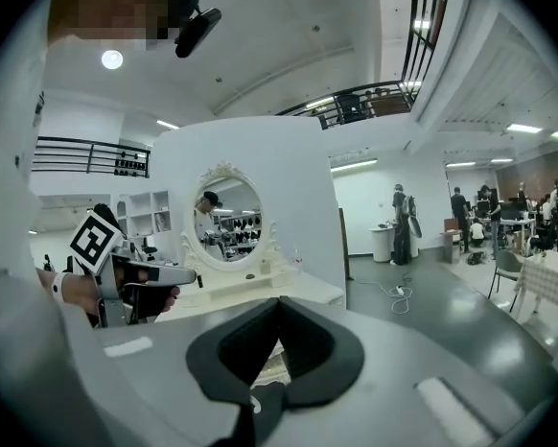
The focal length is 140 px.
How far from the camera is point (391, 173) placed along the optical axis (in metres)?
3.050

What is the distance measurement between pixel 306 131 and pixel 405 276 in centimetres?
267.7

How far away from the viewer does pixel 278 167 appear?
103.8 centimetres

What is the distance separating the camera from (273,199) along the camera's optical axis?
1.015 metres

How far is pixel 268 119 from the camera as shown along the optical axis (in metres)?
1.059

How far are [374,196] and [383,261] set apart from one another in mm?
1629

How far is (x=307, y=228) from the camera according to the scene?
3.462ft

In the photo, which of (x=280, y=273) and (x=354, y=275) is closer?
(x=280, y=273)

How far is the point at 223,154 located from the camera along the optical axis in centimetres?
96.7

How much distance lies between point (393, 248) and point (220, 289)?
361.5cm

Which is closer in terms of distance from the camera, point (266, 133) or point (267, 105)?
point (266, 133)

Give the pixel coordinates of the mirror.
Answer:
(229, 220)

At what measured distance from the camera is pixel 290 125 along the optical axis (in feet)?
3.574

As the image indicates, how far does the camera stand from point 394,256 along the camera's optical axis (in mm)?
2592

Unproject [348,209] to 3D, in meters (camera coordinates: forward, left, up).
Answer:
(3.582, -1.820, 0.369)

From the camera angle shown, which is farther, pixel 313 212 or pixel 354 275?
pixel 354 275

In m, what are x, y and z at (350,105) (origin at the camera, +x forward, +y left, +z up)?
(2.351, -1.471, 2.436)

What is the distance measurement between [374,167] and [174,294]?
14.215 feet
